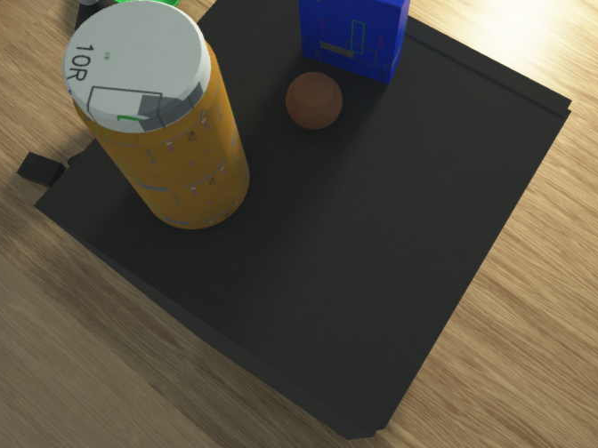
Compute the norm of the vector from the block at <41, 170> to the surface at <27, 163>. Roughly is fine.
~29 millimetres
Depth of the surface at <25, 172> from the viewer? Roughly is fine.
~1040 millimetres
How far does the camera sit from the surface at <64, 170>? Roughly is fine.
~1061 millimetres
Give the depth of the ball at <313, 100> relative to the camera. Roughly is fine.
~404 millimetres
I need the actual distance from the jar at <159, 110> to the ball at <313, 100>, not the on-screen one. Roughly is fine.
~148 millimetres
